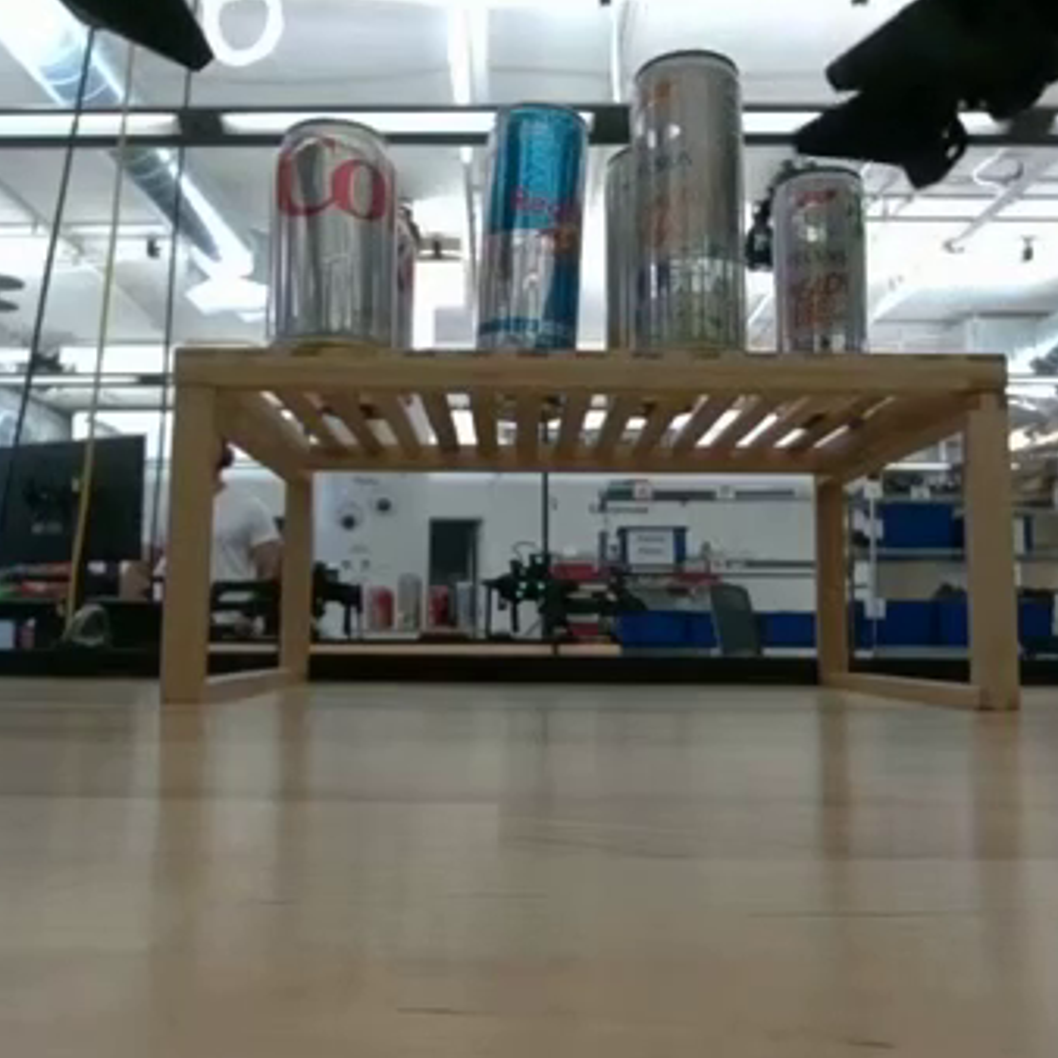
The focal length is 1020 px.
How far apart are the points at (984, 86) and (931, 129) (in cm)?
2.9
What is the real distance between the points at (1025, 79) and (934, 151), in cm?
4.6
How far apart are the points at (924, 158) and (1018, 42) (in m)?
0.09
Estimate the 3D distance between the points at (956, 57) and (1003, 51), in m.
0.02
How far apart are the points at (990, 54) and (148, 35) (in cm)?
33.7
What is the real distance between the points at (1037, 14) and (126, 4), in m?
0.36
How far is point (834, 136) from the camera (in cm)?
48.3
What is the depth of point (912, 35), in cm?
41.7
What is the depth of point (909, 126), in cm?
48.9
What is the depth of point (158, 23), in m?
0.41
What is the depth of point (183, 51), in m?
0.41
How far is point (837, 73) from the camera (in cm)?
42.4
